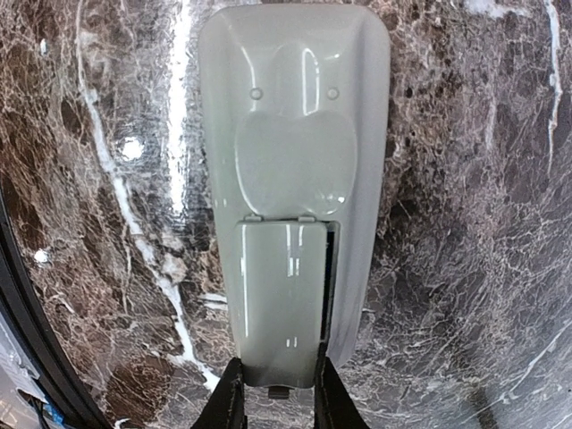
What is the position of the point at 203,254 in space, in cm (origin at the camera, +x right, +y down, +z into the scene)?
(-2.8, 1.5, 11.4)

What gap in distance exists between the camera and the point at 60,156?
3.90 inches

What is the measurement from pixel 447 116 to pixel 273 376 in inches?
3.91

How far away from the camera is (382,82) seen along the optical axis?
69 mm

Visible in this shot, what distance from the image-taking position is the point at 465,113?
8.4 cm

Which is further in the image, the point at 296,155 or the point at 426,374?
the point at 426,374

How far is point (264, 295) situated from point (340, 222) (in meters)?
0.03

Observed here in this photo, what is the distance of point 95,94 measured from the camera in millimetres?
88

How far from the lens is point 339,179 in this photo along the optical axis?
0.07 metres

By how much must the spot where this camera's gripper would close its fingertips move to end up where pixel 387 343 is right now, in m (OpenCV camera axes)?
(0.053, 0.010, 0.039)

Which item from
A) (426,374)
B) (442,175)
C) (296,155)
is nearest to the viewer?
(296,155)

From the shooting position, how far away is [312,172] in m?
0.07

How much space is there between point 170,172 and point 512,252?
0.14 m

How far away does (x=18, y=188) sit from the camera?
10.7 cm

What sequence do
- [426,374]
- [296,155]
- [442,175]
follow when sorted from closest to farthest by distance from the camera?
[296,155]
[442,175]
[426,374]

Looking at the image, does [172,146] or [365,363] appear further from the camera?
[365,363]

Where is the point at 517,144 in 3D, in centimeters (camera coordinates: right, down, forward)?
(8.8, -2.6, 8.6)

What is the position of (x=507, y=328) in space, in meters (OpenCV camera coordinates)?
(0.127, 0.062, 0.128)

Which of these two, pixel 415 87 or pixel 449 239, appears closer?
pixel 415 87

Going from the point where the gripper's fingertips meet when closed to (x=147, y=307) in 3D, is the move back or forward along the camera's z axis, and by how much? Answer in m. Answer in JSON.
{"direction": "forward", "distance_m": 0.038}

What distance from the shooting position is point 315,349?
0.09 m

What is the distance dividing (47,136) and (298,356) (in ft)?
0.40

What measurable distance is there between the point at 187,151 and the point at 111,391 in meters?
0.20

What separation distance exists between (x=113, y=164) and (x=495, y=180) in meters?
0.14

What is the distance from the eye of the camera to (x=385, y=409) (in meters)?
0.17

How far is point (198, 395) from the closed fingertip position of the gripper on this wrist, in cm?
10.7

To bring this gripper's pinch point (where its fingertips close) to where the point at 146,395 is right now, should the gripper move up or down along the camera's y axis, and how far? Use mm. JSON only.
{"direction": "down", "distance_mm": 74}
